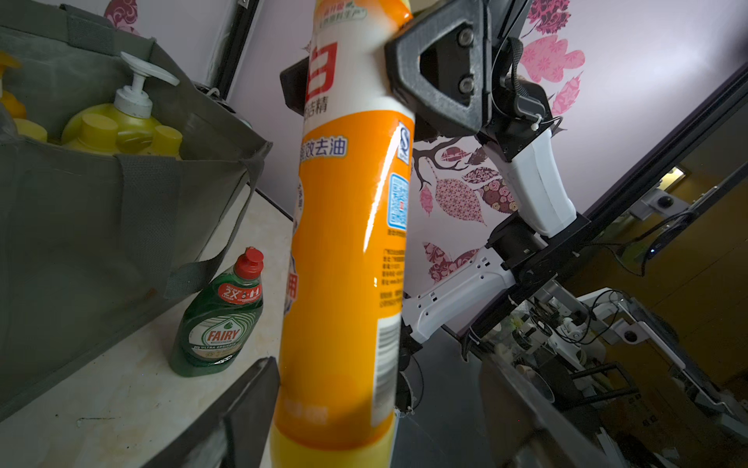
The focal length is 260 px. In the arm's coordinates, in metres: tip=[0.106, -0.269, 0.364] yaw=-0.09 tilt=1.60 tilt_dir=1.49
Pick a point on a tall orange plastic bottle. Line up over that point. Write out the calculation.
Tall orange plastic bottle: pixel (348, 264)
Where the gripper would land: (377, 372)
Gap right in the picture ≈ -0.027 m
Gap up in the picture ≈ 0.014 m
Picture right, in the arm's axes = (cos(yaw), sin(yaw)) = (cos(-0.09), sin(-0.09)) = (0.996, -0.090)
Picture up, in the arm's axes = (-sin(yaw), cos(yaw)) = (0.090, 0.996)
Move = gap right × picture right + gap up × picture up = -0.027 × (0.996, -0.090) + 0.014 × (0.090, 0.996) = (-0.026, 0.016) m
Target = tip + move = (0.106, -0.269) + (-0.026, 0.016) = (0.080, -0.253) m
Distance to move = √((-0.026)² + 0.016²) = 0.031 m
Lined up before the move (within 0.02 m)? 0.031 ≥ 0.02, so no
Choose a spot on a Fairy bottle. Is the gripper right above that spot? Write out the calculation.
Fairy bottle: pixel (221, 324)
Where the gripper would land: (377, 372)
Gap right in the picture ≈ -0.084 m
Gap up in the picture ≈ 0.183 m
Picture right, in the arm's axes = (cos(yaw), sin(yaw)) = (cos(-0.09), sin(-0.09)) = (0.996, -0.090)
Picture up, in the arm's axes = (-sin(yaw), cos(yaw)) = (0.090, 0.996)
Move = gap right × picture right + gap up × picture up = -0.084 × (0.996, -0.090) + 0.183 × (0.090, 0.996) = (-0.067, 0.190) m
Target = tip + move = (0.106, -0.269) + (-0.067, 0.190) = (0.039, -0.079) m
Distance to move = √((-0.067)² + 0.190²) = 0.201 m
Lined up (within 0.02 m)? 0.201 ≥ 0.02, so no
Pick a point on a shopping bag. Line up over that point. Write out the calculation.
Shopping bag: pixel (81, 227)
Where the gripper would land: (377, 372)
Gap right in the picture ≈ -0.197 m
Gap up in the picture ≈ 0.121 m
Picture right, in the arm's axes = (cos(yaw), sin(yaw)) = (cos(-0.09), sin(-0.09)) = (0.996, -0.090)
Picture up, in the arm's axes = (-sin(yaw), cos(yaw)) = (0.090, 0.996)
Move = gap right × picture right + gap up × picture up = -0.197 × (0.996, -0.090) + 0.121 × (0.090, 0.996) = (-0.185, 0.138) m
Target = tip + move = (0.106, -0.269) + (-0.185, 0.138) = (-0.079, -0.131) m
Distance to move = √((-0.185)² + 0.138²) = 0.231 m
Lined up before the move (within 0.02 m)? 0.231 ≥ 0.02, so no
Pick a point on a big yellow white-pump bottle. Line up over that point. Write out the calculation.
Big yellow white-pump bottle: pixel (133, 105)
Where the gripper would land: (377, 372)
Gap right in the picture ≈ -0.306 m
Gap up in the picture ≈ 0.301 m
Picture right, in the arm's axes = (cos(yaw), sin(yaw)) = (cos(-0.09), sin(-0.09)) = (0.996, -0.090)
Picture up, in the arm's axes = (-sin(yaw), cos(yaw)) = (0.090, 0.996)
Move = gap right × picture right + gap up × picture up = -0.306 × (0.996, -0.090) + 0.301 × (0.090, 0.996) = (-0.278, 0.327) m
Target = tip + move = (0.106, -0.269) + (-0.278, 0.327) = (-0.172, 0.058) m
Distance to move = √((-0.278)² + 0.327²) = 0.429 m
Lined up before the move (within 0.02 m)? 0.429 ≥ 0.02, so no
